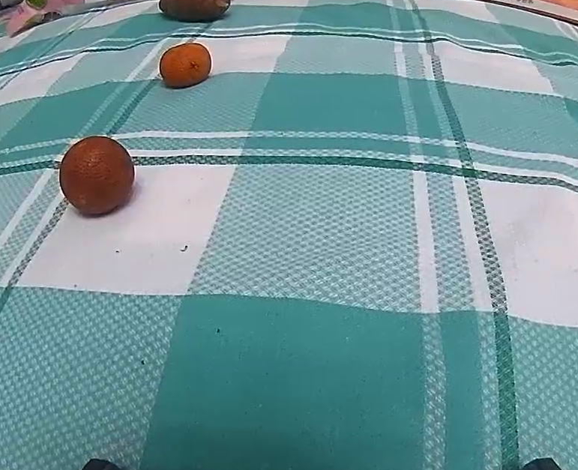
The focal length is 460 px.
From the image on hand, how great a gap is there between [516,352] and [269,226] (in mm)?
95

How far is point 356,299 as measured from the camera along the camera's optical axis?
0.458ft

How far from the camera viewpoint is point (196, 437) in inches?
4.30

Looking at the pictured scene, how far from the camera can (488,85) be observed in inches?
10.03

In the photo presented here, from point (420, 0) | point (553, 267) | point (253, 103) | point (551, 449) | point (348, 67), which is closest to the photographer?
point (551, 449)

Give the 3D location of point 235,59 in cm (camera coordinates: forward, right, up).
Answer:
(29.2, -3.6, 11.8)

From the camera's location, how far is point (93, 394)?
120 mm

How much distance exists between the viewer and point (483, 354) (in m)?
0.122

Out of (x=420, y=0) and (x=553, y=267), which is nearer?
(x=553, y=267)

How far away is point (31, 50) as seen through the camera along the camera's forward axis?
409mm

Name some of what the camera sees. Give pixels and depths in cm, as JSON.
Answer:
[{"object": "checked cloth", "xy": [311, 370], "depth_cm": 12.2}, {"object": "brown fruit", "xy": [195, 1], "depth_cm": 35.8}]

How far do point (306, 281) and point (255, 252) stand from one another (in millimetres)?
22

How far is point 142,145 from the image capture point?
21.8cm

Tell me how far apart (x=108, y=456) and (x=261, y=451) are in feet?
0.139

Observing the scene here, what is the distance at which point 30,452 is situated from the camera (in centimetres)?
10.7

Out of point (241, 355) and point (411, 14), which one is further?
point (411, 14)

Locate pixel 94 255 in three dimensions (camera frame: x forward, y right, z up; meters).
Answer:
(0.163, -0.073, -0.005)

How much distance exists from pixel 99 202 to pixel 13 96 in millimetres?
224
